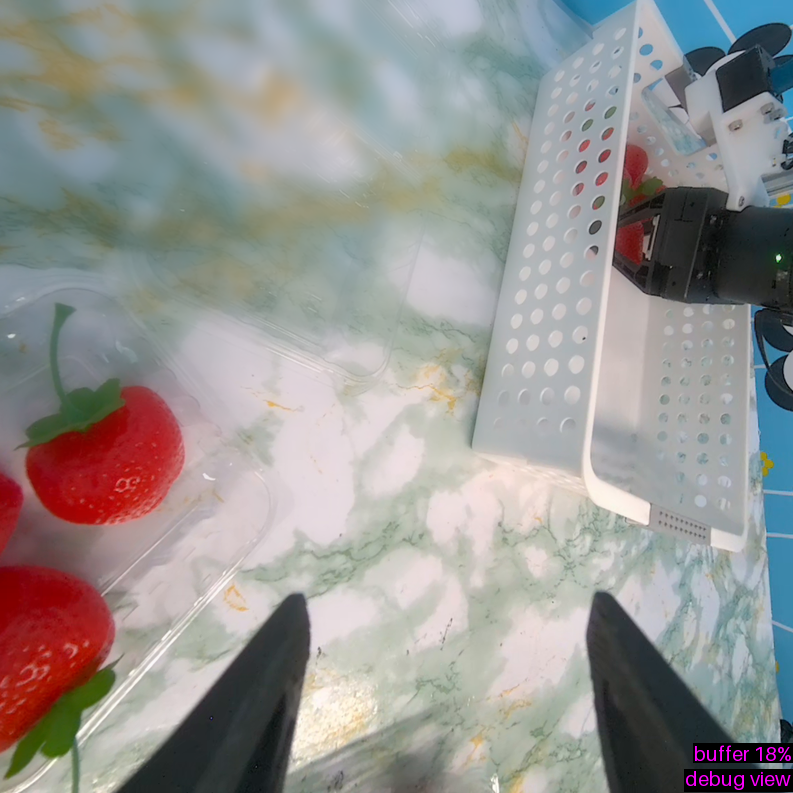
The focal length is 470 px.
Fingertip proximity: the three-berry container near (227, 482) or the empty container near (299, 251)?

the three-berry container

